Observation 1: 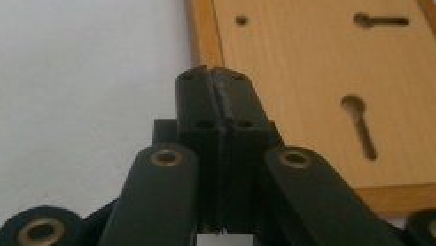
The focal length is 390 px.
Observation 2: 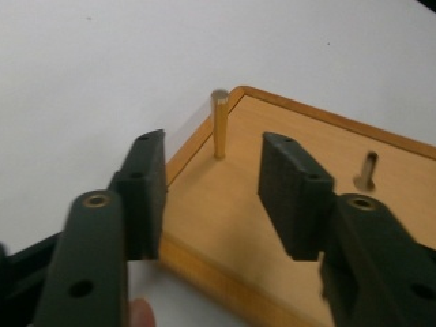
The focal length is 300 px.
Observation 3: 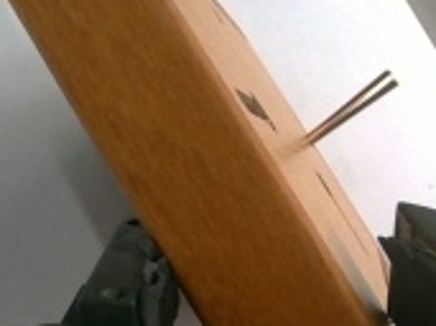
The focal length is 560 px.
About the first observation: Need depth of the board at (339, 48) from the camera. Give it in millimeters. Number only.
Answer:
171
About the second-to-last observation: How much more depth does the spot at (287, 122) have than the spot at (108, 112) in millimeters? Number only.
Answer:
32
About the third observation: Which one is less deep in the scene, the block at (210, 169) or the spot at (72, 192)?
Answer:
block at (210, 169)
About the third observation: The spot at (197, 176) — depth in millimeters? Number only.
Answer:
79
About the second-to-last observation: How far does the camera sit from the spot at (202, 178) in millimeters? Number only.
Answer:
166
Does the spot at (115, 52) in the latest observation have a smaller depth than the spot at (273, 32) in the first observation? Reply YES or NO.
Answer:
YES
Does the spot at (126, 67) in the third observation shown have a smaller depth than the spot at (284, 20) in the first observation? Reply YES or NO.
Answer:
YES
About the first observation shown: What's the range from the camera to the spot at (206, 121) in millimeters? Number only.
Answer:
88
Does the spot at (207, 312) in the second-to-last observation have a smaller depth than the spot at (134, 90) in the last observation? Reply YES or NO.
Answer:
NO
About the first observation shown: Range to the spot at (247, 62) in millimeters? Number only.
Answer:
161
